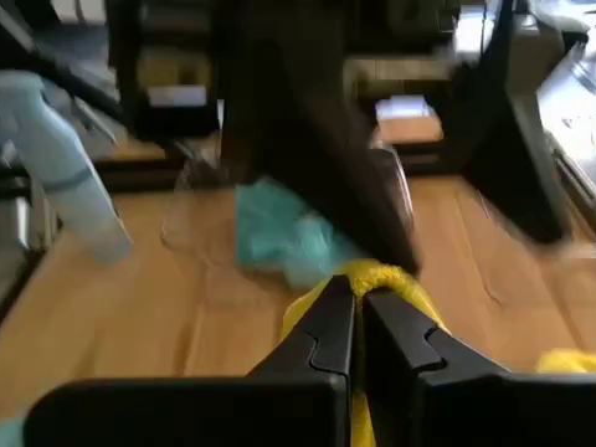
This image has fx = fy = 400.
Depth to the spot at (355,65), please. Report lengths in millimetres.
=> 146 mm
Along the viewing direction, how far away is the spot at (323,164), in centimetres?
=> 11.3 cm
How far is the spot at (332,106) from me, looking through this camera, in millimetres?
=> 112 mm
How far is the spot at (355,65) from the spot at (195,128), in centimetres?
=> 6.4 cm
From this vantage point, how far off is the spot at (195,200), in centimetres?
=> 61.9 cm
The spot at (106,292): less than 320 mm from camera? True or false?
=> false
